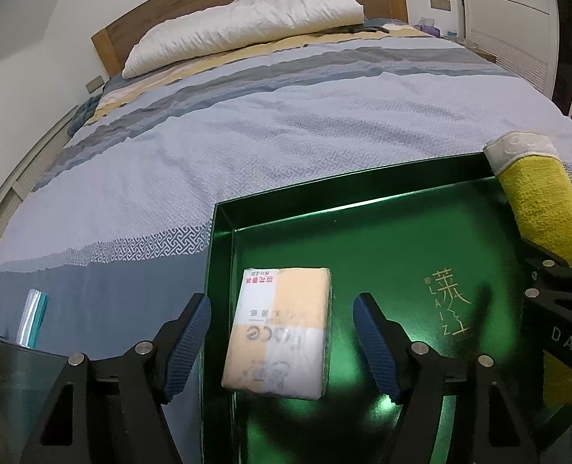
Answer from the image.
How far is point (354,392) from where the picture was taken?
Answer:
11.4cm
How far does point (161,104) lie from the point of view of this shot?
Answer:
51.8cm
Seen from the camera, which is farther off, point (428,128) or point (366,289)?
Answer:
Point (428,128)
